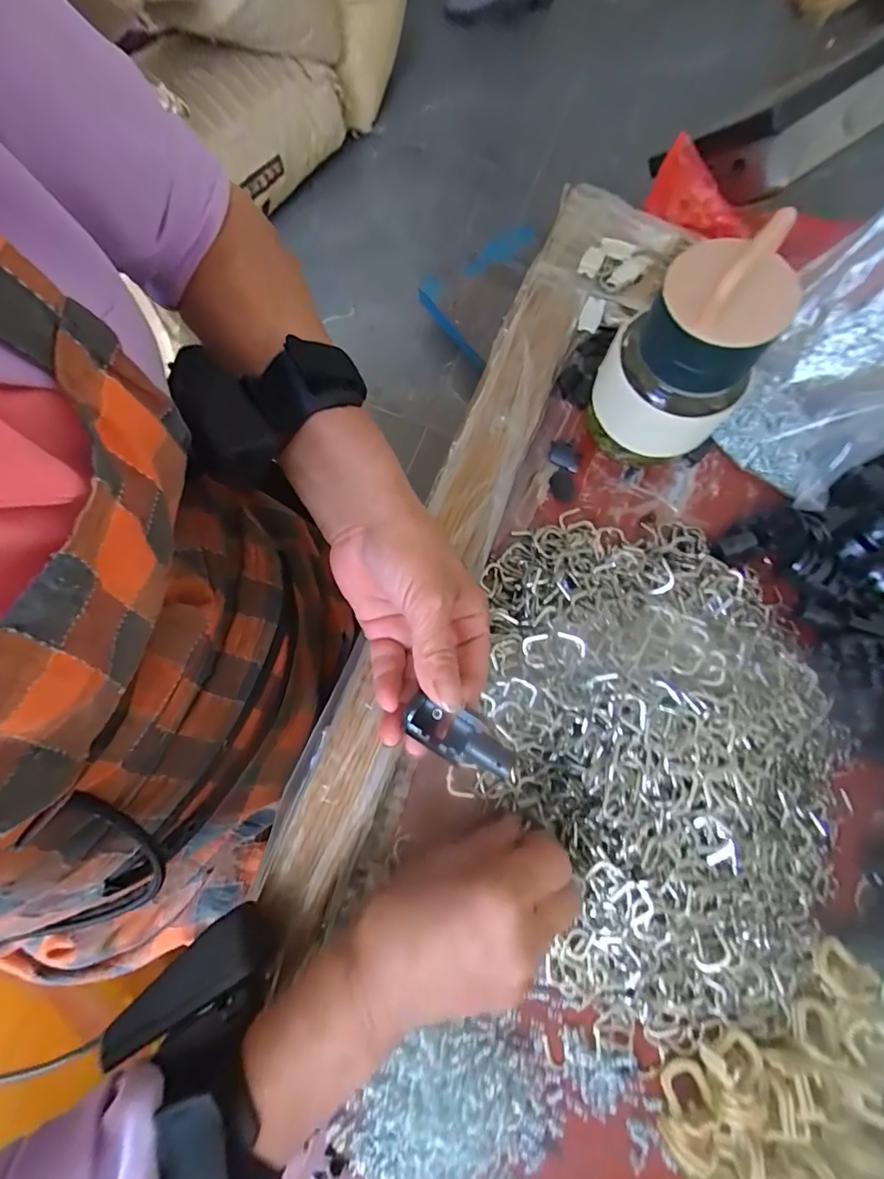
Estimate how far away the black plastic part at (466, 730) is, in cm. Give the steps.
Edge pixels: (402, 717), (515, 759)
True size ≈ 5.5 cm
Apparent size = sqrt((515 - 402)^2 + (759 - 717)^2) = 121 px
Focal length ≈ 470 px
Distance = focal length * true size / apparent size = 470 * 5.5 / 121 = 21.4 cm
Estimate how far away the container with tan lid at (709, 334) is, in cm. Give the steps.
Edge pixels: (795, 211), (611, 450)
True size ≈ 16.3 cm
Apparent size = sqrt((795 - 611)^2 + (450 - 211)^2) = 302 px
Distance = focal length * true size / apparent size = 470 * 16.3 / 302 = 25.4 cm
